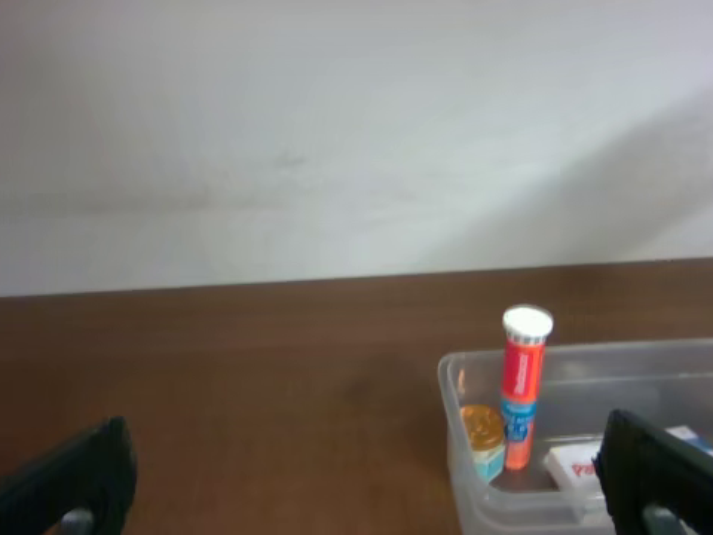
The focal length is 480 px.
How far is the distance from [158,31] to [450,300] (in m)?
0.468

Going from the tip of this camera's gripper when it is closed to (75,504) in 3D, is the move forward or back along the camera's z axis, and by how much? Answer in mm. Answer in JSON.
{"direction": "back", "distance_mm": 17}

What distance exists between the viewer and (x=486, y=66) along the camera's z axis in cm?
56.8

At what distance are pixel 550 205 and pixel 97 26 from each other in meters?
0.593

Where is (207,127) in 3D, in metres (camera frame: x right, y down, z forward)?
(-0.180, -0.170, 0.589)

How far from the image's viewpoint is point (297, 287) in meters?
0.668

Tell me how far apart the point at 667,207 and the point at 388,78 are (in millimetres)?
435

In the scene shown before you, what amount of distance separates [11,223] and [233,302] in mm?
304

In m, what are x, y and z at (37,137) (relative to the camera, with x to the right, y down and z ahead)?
(-0.382, -0.156, 0.587)

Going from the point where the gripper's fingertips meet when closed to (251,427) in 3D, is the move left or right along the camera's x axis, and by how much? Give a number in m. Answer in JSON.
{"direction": "left", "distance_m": 0.099}

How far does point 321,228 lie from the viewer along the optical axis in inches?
25.81

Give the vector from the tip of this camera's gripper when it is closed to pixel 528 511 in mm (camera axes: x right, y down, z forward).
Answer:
(97, 107, 178)

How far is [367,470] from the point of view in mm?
402

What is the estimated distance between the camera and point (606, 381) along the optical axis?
0.376 meters

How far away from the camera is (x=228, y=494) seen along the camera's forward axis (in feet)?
1.275

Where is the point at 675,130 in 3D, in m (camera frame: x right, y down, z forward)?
(0.417, -0.180, 0.612)

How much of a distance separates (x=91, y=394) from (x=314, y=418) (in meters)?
0.235

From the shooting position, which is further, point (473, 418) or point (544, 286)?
point (544, 286)

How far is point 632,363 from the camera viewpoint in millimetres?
371

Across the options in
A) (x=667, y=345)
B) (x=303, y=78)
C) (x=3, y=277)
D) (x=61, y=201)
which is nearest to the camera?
(x=667, y=345)

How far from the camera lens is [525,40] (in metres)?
0.556

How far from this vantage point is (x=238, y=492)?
1.278ft

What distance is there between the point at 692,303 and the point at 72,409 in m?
0.725

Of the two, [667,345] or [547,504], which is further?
[667,345]

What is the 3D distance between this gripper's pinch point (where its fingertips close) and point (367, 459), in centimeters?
34.2

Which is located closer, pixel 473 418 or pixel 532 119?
pixel 473 418

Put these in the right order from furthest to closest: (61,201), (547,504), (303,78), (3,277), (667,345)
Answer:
(3,277)
(61,201)
(303,78)
(667,345)
(547,504)
